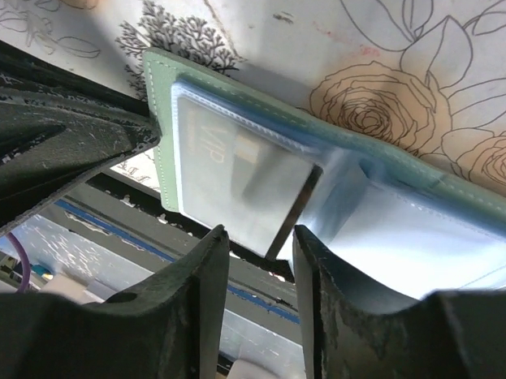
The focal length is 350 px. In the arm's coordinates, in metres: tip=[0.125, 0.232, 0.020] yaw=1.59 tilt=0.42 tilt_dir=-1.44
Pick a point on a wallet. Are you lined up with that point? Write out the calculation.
Wallet: pixel (265, 171)
Where the gripper would land: (268, 215)
Gap right in the image ≈ -0.001 m
Gap up in the image ≈ 0.028 m
Image right, in the arm's axes = (cos(yaw), sin(yaw)) = (cos(1.59), sin(1.59)) = (-0.019, 1.000)
Image up, in the arm's axes = (-sin(yaw), cos(yaw)) = (-1.000, -0.019)
Move = gap right × image right + gap up × image up = -0.001 × (-0.019, 1.000) + 0.028 × (-1.000, -0.019) = (-0.028, -0.002) m
New position = tip + move = (0.125, 0.232) + (-0.028, -0.002) = (0.097, 0.230) m
Length of the move = √((-0.028)² + (-0.002)²) = 0.028 m
Lined up (within 0.02 m)? 0.028 ≥ 0.02, so no
